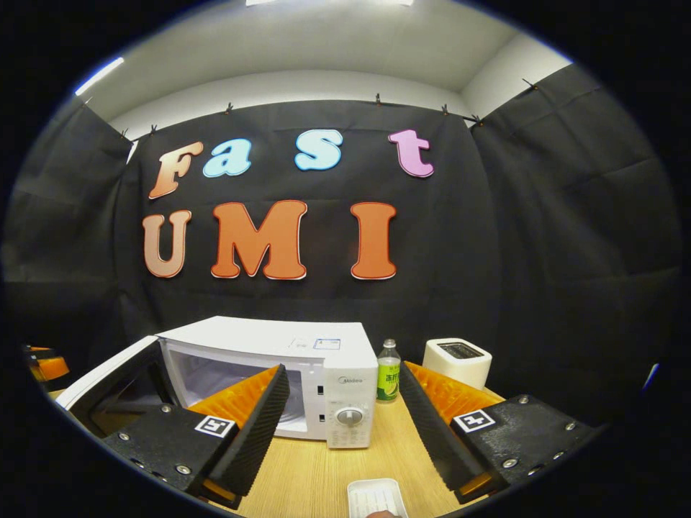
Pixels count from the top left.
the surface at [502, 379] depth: 25.5 in
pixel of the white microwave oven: [308, 374]
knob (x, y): [349, 416]
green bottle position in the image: [388, 371]
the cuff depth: not in this picture
